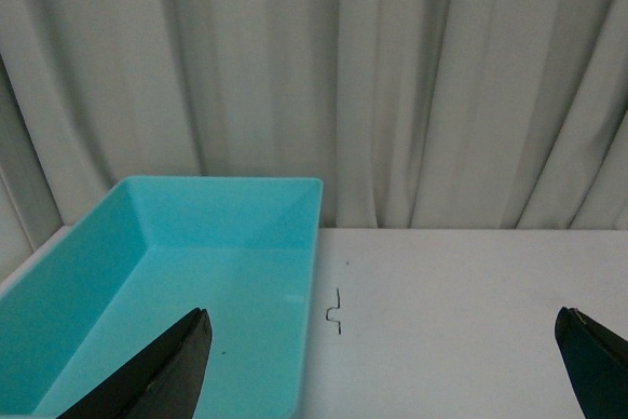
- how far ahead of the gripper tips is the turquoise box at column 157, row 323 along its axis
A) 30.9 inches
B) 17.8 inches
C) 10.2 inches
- C
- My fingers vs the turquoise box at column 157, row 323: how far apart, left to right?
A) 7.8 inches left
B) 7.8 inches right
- A
